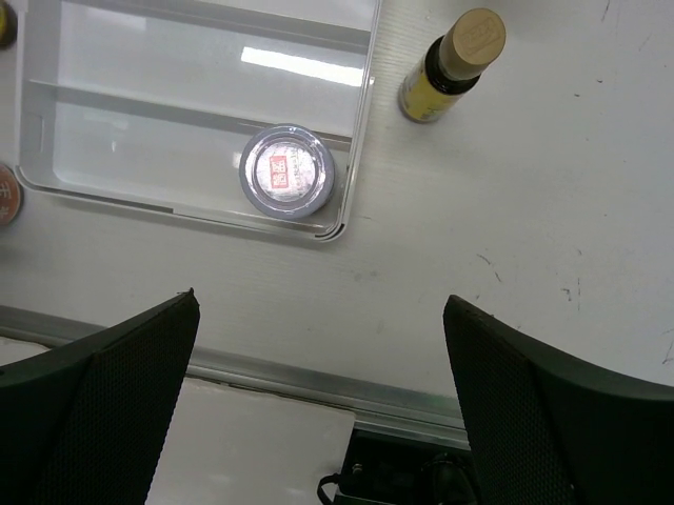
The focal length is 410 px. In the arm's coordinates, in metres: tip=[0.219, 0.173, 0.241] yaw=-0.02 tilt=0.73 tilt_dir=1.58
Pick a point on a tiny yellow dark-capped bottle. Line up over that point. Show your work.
Tiny yellow dark-capped bottle: at (457, 58)
Where the gripper would land: (335, 242)
Error right in the image ≈ 0.066 m
Error up in the image ≈ 0.109 m
Image right, in the arm's axes = (cos(yaw), sin(yaw)) = (cos(-0.02), sin(-0.02)) = (1.000, -0.020)
Image up, in the arm's axes = (-sin(yaw), cos(yaw)) = (0.020, 1.000)
Move = error right × image right + error up × image up = 0.066 × (1.000, -0.020) + 0.109 × (0.020, 1.000) = (0.068, 0.108) m
Goal = tip + move = (0.219, 0.173) + (0.068, 0.108) = (0.287, 0.281) m
Length of the move = √(0.068² + 0.108²) = 0.128 m
Lined up before the move (within 0.02 m)? 0.128 ≥ 0.02, so no
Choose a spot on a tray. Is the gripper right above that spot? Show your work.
Tray: at (149, 94)
Where the gripper would land: (335, 242)
Error right in the image ≈ -0.164 m
Error up in the image ≈ 0.124 m
Image right, in the arm's axes = (cos(yaw), sin(yaw)) = (cos(-0.02), sin(-0.02)) = (1.000, -0.020)
Image up, in the arm's axes = (-sin(yaw), cos(yaw)) = (0.020, 1.000)
Move = error right × image right + error up × image up = -0.164 × (1.000, -0.020) + 0.124 × (0.020, 1.000) = (-0.162, 0.127) m
Goal = tip + move = (0.219, 0.173) + (-0.162, 0.127) = (0.057, 0.300) m
Length of the move = √((-0.162)² + 0.127²) = 0.206 m
Lined up (within 0.02 m)? 0.206 ≥ 0.02, so no
